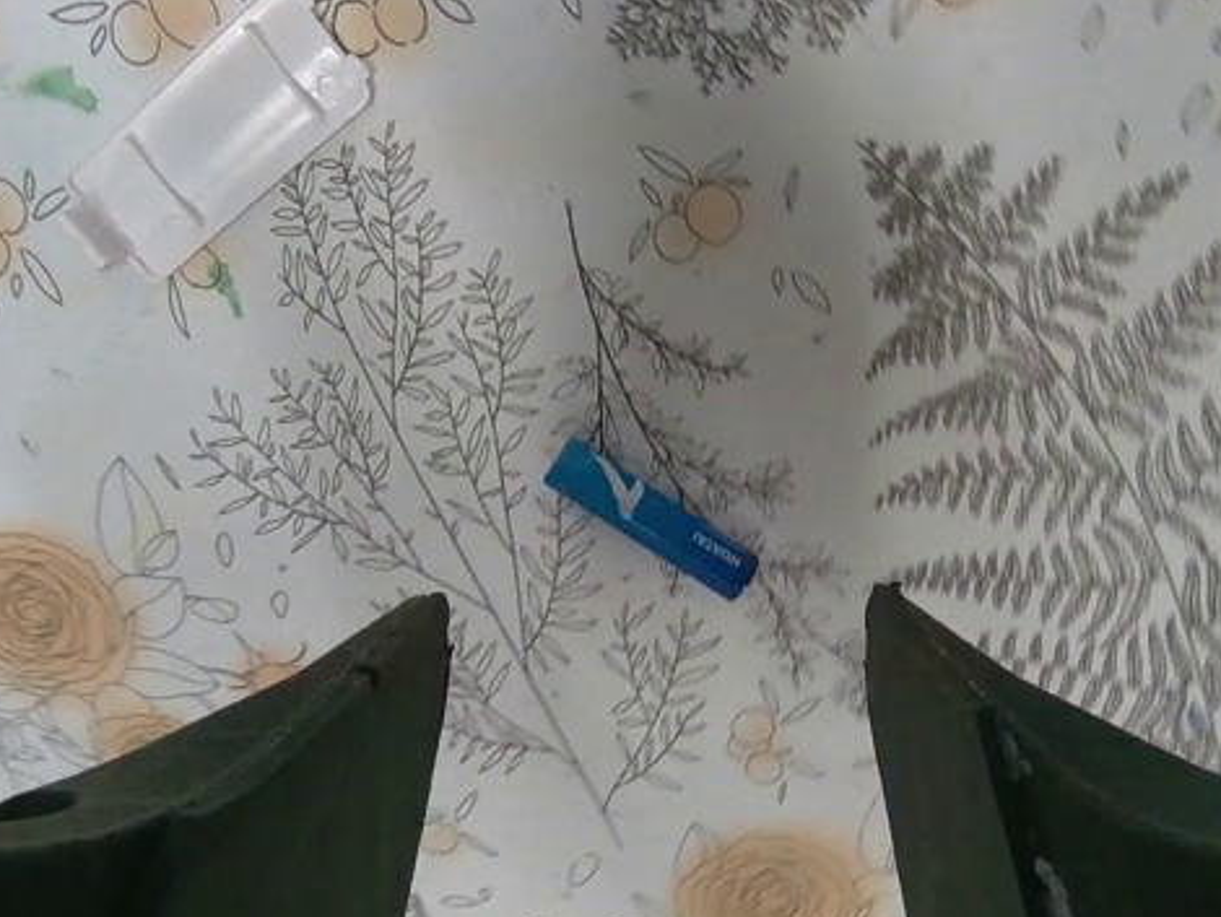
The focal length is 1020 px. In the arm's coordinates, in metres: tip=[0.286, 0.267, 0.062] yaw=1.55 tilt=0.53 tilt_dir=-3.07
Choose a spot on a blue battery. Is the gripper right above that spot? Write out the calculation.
Blue battery: at (692, 544)
Where the gripper would land: (673, 502)
Error right in the image ≈ 0.004 m
Error up in the image ≈ -0.008 m
Image right, in the arm's axes = (cos(yaw), sin(yaw)) = (cos(1.55), sin(1.55)) = (0.021, 1.000)
Image up, in the arm's axes = (-sin(yaw), cos(yaw)) = (-1.000, 0.021)
Move = error right × image right + error up × image up = 0.004 × (0.021, 1.000) + (-0.008) × (-1.000, 0.021) = (0.008, 0.004) m
New position = tip + move = (0.286, 0.267) + (0.008, 0.004) = (0.294, 0.271) m
Distance to move = √(0.008² + 0.004²) = 0.009 m
Lined up (within 0.02 m)? 0.009 < 0.02, so yes
